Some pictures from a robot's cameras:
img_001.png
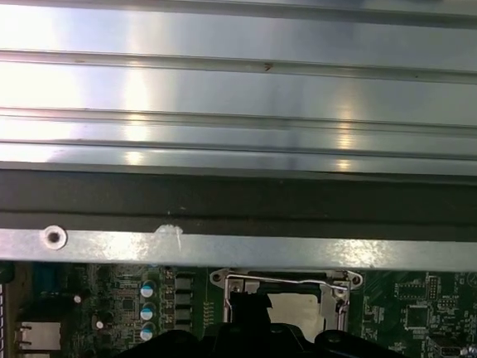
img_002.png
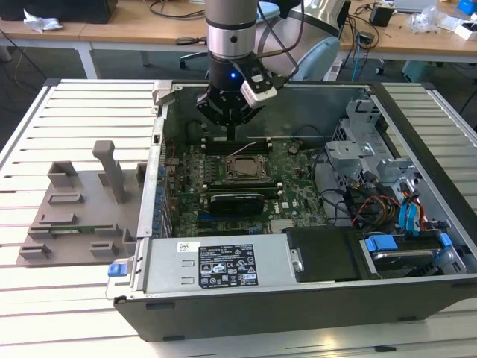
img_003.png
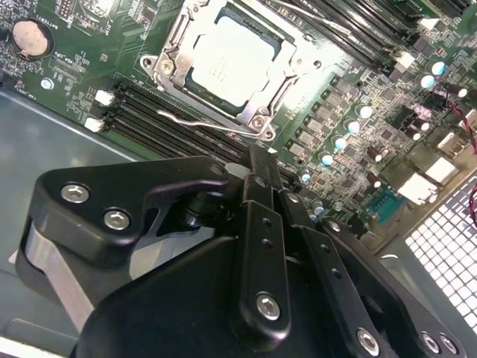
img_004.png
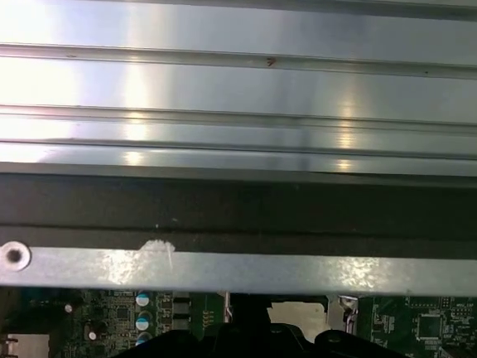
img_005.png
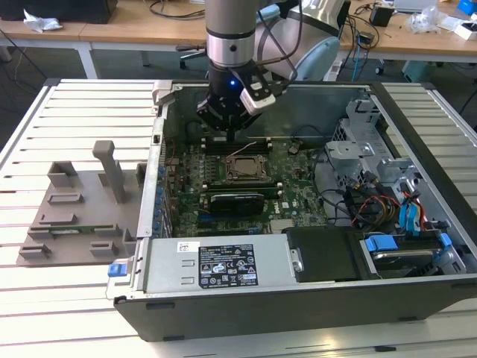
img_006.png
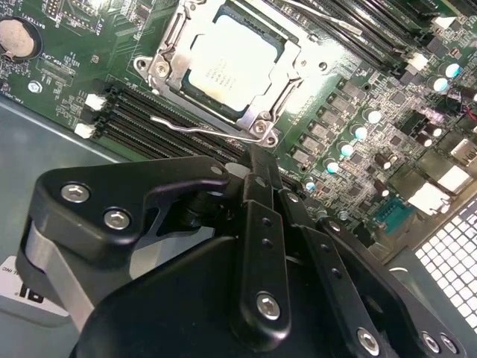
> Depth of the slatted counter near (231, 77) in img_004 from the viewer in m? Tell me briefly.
That's 0.229 m.
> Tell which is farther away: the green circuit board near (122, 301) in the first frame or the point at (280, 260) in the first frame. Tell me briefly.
Farther: the green circuit board near (122, 301) in the first frame
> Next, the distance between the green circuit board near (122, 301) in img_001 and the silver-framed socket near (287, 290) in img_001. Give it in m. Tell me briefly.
My estimate is 0.112 m.
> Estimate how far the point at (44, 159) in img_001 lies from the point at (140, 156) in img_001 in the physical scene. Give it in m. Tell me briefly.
Close to 0.068 m.
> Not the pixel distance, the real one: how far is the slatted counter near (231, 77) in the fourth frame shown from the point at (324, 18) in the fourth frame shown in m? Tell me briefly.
I'd say 0.076 m.
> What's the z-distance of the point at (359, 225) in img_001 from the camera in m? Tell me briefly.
That's 0.068 m.
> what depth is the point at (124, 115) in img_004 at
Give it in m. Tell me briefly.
That's 0.226 m.
